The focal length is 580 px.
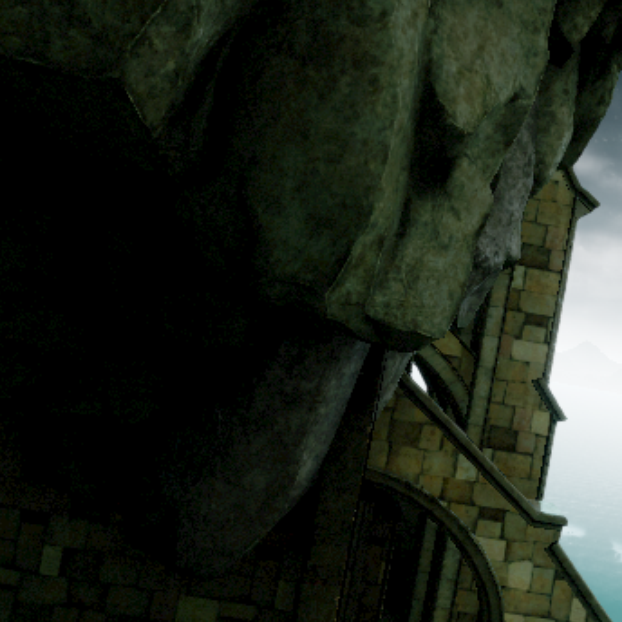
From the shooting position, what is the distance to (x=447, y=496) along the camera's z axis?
1196 cm

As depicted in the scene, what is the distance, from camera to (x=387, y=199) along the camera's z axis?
6.24 meters

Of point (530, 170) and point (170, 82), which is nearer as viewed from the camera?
point (170, 82)

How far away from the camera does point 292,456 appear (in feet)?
24.5

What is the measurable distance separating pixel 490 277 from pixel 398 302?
9.74 feet

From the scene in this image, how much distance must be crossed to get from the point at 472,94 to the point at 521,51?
1207 mm

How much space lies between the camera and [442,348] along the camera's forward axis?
638 inches

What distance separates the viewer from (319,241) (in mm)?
6276

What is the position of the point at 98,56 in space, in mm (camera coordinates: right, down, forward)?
(-1519, -1891, 4675)

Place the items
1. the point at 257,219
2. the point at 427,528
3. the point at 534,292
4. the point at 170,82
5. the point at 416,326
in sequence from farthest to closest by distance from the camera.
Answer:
the point at 427,528 → the point at 534,292 → the point at 416,326 → the point at 257,219 → the point at 170,82

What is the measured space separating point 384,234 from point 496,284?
35.1 feet

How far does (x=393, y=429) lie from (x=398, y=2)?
8.56 meters

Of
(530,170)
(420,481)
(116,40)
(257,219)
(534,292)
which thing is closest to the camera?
(116,40)

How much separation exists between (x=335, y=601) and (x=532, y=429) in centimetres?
980

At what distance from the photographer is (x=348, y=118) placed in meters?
5.90

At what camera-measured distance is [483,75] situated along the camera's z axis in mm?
6603

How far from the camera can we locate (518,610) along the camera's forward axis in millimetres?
11737

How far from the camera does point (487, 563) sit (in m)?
11.8

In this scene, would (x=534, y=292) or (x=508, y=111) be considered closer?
(x=508, y=111)

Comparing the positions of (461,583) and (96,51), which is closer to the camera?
(96,51)

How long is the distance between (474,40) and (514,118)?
3.85ft

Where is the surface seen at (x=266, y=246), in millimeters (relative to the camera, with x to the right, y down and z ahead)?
(-410, -681, 6367)

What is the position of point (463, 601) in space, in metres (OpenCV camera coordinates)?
(4.44, 8.30, 15.94)
